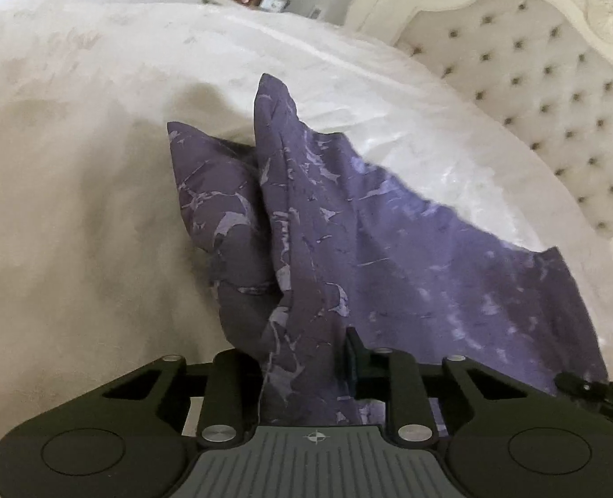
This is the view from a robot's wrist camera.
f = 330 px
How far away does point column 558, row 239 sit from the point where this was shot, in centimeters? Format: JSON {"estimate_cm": 68.6}
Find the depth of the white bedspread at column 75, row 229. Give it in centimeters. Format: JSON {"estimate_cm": 15.8}
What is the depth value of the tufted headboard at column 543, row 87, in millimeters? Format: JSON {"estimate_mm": 900}
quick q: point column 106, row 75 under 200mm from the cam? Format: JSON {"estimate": false}
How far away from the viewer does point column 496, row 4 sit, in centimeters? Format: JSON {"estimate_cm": 83.9}
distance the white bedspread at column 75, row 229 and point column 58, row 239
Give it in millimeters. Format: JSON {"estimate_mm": 12}
